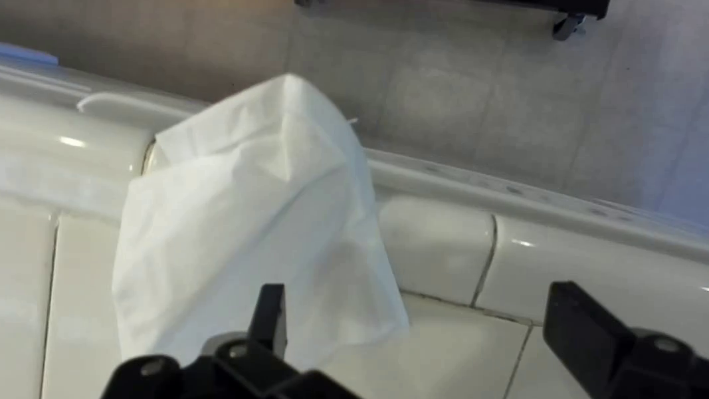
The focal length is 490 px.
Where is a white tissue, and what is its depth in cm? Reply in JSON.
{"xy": [254, 215], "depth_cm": 16.3}
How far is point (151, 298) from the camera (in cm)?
16.9
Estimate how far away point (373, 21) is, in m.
1.033
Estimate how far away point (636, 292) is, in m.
0.214
